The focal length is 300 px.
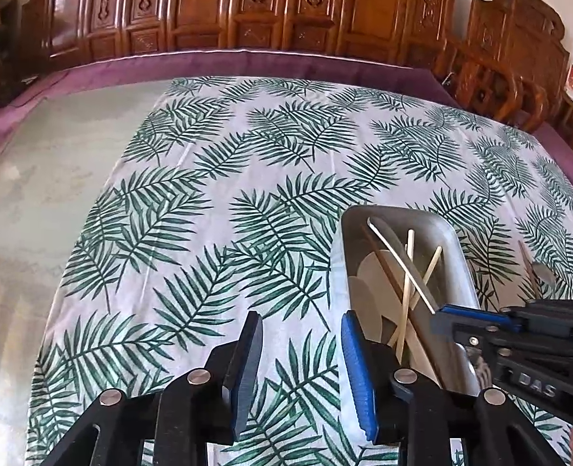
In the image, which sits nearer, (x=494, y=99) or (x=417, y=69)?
(x=494, y=99)

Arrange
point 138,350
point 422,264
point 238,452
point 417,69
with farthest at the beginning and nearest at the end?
point 417,69 > point 422,264 > point 138,350 > point 238,452

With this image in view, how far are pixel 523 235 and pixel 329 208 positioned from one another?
1.014 feet

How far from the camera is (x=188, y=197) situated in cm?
34.1

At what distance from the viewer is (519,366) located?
0.097 m

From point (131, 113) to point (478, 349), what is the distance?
587mm

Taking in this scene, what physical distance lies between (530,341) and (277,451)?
189 mm

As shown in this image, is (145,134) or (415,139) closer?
(145,134)

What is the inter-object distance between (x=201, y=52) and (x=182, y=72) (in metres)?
0.220

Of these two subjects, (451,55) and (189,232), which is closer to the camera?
(189,232)

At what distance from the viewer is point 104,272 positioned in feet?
0.880

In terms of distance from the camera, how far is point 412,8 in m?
0.906

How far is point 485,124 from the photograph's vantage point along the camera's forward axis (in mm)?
579

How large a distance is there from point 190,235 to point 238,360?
23.0 cm

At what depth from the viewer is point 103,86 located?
80.4 centimetres

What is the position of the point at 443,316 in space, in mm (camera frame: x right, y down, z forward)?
(102, 54, 172)

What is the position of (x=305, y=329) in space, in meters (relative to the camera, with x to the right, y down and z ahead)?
(0.016, 0.084, 0.252)

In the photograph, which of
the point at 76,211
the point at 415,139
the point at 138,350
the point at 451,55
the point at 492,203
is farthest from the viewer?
the point at 451,55

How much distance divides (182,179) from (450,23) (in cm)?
131.4

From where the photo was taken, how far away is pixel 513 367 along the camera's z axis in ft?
0.326

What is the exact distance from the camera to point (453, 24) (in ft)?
3.106

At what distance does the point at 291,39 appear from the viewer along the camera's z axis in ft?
3.398

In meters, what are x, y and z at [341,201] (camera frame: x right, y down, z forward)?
(0.065, -0.038, 0.354)
